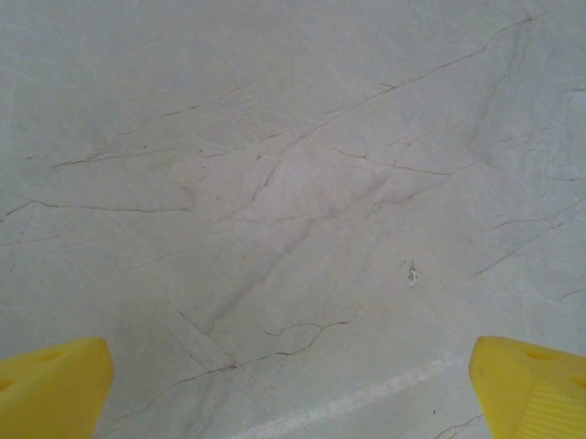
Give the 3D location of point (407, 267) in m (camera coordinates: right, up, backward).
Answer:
(0.055, -0.022, -0.166)

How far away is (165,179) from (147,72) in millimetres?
48

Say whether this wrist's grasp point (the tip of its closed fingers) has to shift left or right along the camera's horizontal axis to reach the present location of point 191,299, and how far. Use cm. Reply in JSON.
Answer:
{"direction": "left", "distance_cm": 4.0}

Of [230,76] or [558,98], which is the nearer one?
[230,76]

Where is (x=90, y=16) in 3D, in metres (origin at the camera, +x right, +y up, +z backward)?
(-0.085, 0.088, -0.152)

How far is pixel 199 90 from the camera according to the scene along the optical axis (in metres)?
0.157

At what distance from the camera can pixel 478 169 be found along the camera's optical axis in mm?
179

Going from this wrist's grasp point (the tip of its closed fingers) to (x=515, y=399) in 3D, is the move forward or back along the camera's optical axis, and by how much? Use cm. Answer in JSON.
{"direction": "back", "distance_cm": 1.7}

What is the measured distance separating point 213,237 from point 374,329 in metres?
0.081

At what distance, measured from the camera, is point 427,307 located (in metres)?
0.165

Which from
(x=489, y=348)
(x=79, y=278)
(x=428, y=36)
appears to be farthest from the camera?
(x=428, y=36)

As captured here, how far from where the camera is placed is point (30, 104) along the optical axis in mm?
144

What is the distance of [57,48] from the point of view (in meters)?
0.148

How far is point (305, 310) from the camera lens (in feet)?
0.507

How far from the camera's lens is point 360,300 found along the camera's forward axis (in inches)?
6.29

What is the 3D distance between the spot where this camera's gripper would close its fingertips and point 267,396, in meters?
0.067

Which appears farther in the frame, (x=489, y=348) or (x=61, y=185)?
(x=61, y=185)

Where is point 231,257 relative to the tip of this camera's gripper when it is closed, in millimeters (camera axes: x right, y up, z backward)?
(-25, 20, -59)

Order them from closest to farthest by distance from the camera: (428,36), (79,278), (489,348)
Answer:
(489,348), (79,278), (428,36)

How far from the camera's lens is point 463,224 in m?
0.174

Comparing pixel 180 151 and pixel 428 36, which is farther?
pixel 428 36

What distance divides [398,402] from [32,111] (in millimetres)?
197

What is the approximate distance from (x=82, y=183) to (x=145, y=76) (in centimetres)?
5.3

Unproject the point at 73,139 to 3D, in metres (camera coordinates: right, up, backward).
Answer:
(-0.087, 0.033, -0.145)

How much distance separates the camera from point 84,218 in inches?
5.61

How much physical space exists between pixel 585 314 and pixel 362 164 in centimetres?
13.9
